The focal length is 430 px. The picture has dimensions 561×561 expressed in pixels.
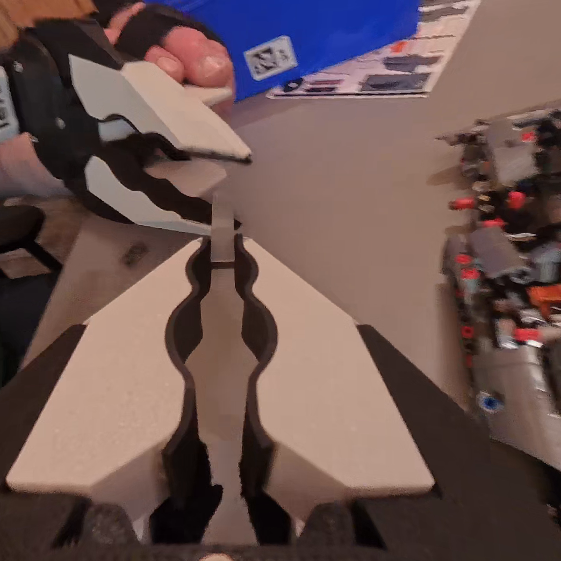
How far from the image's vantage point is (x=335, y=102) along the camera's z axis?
0.39 metres

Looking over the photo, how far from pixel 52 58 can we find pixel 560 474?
0.28 metres

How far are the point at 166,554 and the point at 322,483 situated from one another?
26 mm

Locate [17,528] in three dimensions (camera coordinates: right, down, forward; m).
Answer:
(-0.035, 0.033, 0.053)

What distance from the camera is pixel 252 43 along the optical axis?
0.39 m

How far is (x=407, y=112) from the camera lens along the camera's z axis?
1.165 ft

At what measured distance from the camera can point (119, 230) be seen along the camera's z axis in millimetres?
379

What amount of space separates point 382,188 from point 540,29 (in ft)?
0.61

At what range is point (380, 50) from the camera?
0.41 m

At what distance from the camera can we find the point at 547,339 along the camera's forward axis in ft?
0.59

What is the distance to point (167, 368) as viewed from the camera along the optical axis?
3.16 inches

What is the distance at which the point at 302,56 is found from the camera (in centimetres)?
40.9

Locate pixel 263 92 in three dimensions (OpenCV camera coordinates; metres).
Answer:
(-0.022, -0.190, 0.438)

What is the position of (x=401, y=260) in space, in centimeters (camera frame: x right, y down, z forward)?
(7.1, -1.2, 27.9)

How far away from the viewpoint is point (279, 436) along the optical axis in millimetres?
71
